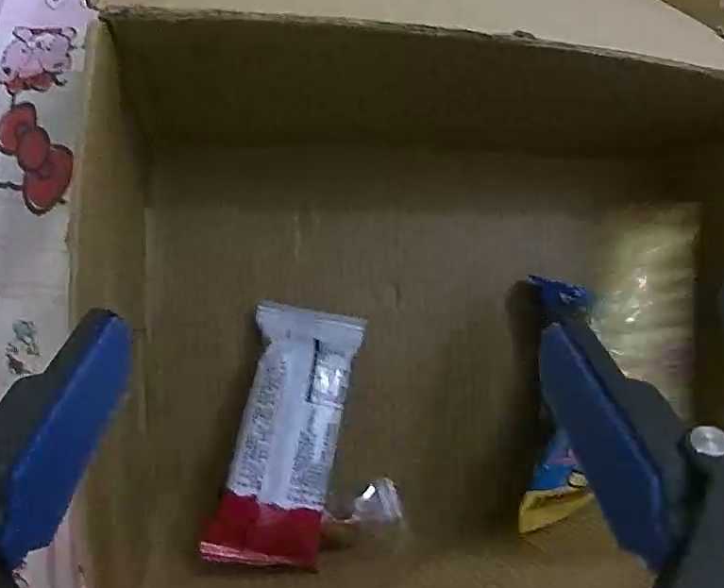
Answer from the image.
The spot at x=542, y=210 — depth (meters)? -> 0.27 m
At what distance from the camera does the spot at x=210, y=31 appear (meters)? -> 0.14 m
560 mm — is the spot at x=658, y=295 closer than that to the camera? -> yes
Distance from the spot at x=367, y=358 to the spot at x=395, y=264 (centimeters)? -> 4 cm
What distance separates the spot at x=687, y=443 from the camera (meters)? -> 0.08 m
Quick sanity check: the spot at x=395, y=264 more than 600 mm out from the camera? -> no
